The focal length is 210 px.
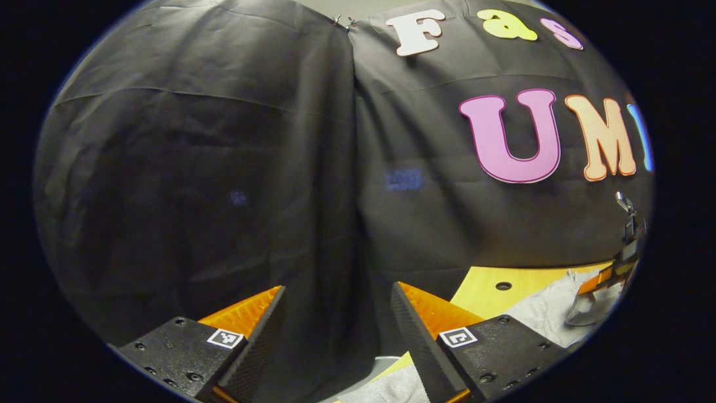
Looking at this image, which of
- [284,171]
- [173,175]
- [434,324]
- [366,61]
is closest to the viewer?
[434,324]

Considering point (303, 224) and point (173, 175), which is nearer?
point (173, 175)

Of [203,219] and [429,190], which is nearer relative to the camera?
[203,219]

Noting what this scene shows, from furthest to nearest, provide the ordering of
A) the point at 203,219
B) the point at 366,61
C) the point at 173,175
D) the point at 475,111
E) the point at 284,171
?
the point at 366,61, the point at 475,111, the point at 284,171, the point at 203,219, the point at 173,175

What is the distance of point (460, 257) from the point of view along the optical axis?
0.662 meters

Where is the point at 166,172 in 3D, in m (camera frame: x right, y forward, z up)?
(-0.274, 0.204, 0.045)

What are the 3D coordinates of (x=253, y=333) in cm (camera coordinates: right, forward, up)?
(-4.8, 7.2, -7.4)

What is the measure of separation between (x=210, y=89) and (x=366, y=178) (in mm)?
594

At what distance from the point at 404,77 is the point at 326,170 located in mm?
505

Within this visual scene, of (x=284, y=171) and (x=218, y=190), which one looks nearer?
(x=218, y=190)

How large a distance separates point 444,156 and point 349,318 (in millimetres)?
713

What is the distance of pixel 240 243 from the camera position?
325 mm

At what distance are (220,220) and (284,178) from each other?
168 mm

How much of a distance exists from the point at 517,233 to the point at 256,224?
747 mm

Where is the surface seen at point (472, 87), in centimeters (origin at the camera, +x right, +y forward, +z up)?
(38.9, 51.9, 41.6)

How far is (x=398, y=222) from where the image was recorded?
73.1 cm

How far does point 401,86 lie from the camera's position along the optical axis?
649mm

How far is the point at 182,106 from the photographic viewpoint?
0.213m

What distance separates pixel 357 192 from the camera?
0.748 meters

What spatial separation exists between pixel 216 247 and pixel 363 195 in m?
0.548

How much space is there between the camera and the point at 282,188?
412mm

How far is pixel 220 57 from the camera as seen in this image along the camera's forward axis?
0.251 metres

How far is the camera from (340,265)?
0.581m
